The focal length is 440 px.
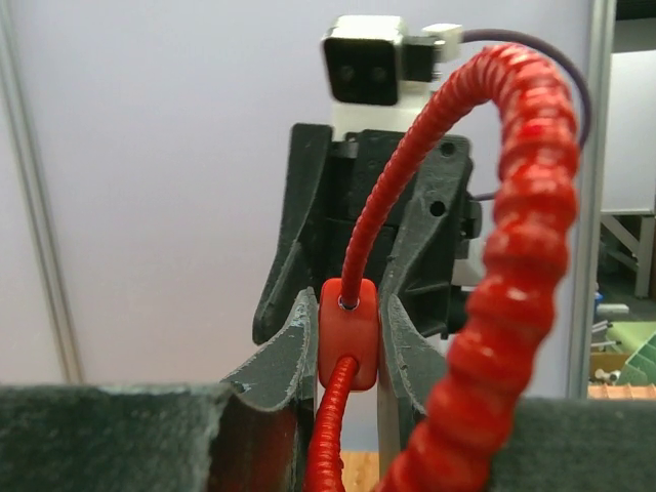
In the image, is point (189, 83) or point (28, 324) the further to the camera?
point (28, 324)

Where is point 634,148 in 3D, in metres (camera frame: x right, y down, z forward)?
(2.455, -0.785, 3.360)

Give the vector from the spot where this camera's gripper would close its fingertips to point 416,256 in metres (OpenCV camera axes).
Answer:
(0.031, -0.014, 0.046)

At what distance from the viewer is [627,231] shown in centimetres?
367.2

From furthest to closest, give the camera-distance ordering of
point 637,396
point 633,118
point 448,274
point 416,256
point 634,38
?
point 634,38 > point 633,118 > point 637,396 > point 448,274 > point 416,256

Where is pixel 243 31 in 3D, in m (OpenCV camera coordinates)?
(-0.142, -0.365, 0.764)

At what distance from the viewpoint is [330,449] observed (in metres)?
0.09

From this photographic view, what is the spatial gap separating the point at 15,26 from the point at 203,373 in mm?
736

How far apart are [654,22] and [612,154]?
2509 millimetres

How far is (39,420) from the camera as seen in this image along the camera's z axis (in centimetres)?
3.4

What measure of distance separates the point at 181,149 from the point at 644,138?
3798mm

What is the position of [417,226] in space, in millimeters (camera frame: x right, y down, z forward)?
(42, -9, 204)

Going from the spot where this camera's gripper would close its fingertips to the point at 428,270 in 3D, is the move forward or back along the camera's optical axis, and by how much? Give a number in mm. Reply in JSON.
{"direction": "forward", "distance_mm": 67}

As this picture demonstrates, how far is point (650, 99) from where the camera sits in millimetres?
3269

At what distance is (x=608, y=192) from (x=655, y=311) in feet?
3.31

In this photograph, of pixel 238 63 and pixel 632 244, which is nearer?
pixel 238 63

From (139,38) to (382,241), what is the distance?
2.491 feet

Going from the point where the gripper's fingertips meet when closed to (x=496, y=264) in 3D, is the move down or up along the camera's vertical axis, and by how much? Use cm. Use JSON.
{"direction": "up", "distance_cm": 1.7}

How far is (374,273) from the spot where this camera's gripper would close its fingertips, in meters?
0.09

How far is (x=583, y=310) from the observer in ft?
2.41

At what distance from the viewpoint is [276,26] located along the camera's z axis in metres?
0.75

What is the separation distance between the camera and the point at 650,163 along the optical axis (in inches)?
132.39

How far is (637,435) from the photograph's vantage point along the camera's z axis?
0.03 m

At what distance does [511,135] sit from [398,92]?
210mm

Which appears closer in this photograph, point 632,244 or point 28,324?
point 28,324

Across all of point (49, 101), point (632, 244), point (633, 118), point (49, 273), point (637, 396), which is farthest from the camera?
point (632, 244)

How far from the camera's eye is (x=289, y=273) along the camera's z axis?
0.20m
